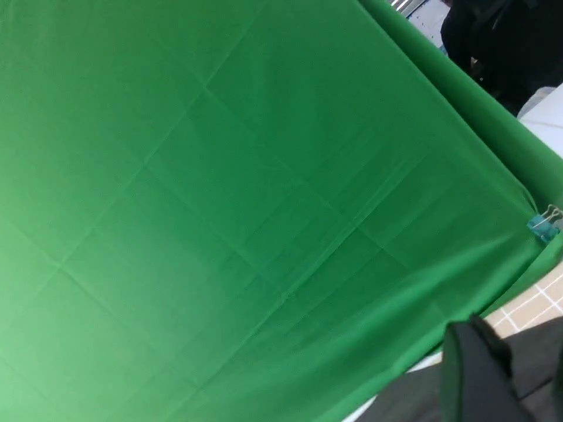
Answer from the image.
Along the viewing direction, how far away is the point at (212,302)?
744 millimetres
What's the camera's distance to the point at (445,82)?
636 millimetres
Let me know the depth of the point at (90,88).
708 millimetres
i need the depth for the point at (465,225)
657 millimetres
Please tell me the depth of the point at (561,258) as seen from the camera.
618 millimetres
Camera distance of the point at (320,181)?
677 millimetres
